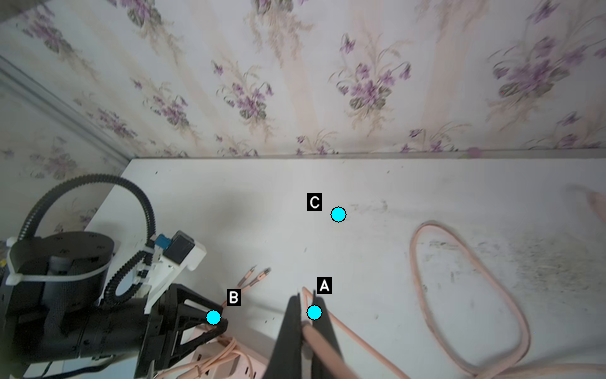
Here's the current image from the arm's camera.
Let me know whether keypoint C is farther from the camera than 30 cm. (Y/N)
Y.
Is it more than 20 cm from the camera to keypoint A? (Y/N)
N.
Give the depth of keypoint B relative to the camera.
29.3 cm from the camera.
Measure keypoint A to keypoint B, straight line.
They're about 27.6 cm apart.
